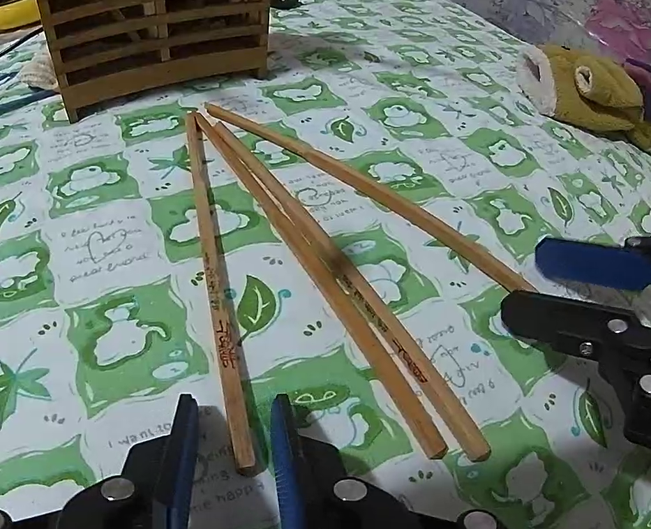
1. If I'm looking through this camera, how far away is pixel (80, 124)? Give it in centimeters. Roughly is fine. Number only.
22
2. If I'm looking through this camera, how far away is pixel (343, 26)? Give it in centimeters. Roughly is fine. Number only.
38
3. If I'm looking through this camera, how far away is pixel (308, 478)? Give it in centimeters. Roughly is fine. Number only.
8
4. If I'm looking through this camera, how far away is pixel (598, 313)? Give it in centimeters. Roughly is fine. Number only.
12
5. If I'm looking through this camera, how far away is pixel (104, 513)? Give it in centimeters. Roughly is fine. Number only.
6
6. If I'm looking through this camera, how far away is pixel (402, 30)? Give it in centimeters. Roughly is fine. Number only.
40
